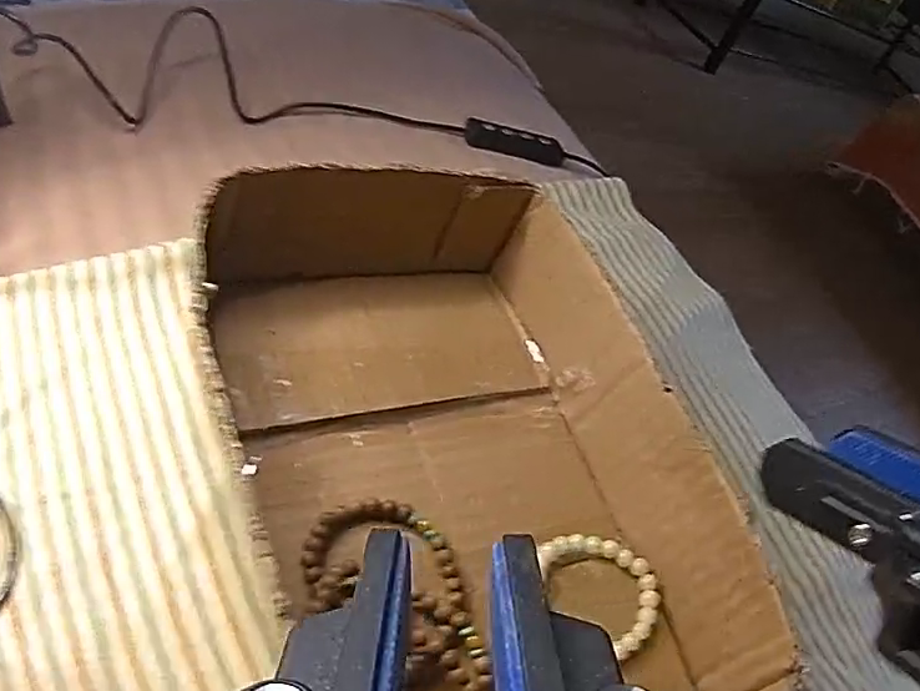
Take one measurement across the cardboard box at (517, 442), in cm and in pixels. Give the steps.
True size ≈ 17.4 cm
Opposite edges: (264, 530), (668, 391)
Size in pixels = √((668 − 264)² + (530 − 391)²) = 427 px
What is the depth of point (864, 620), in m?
0.353
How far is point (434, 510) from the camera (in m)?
0.305
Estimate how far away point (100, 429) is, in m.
0.277
